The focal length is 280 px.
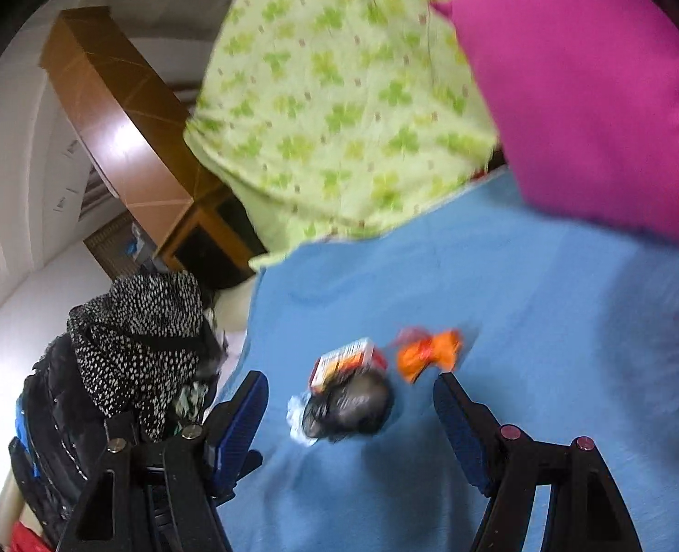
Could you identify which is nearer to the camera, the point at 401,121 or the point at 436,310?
the point at 436,310

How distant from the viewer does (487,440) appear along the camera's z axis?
0.065 metres

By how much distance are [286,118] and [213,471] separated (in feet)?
3.430

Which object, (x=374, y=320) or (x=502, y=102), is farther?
(x=374, y=320)

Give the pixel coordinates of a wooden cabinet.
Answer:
(112, 111)

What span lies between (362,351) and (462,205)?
41.6 centimetres

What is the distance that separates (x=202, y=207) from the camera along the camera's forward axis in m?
0.970

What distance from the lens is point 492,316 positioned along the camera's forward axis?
0.906ft

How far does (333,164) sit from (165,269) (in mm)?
855

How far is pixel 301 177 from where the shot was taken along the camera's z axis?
0.900 metres

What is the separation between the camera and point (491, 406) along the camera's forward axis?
0.653 ft

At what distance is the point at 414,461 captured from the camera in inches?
8.04

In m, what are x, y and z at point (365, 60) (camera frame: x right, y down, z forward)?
(0.078, -0.708, 0.725)

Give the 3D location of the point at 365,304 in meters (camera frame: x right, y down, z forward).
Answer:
(0.044, 0.049, 0.483)

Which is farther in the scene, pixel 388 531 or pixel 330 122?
pixel 330 122

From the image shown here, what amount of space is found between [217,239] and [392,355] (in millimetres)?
922

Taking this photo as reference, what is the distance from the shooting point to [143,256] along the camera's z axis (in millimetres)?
3574

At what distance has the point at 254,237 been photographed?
3.792ft
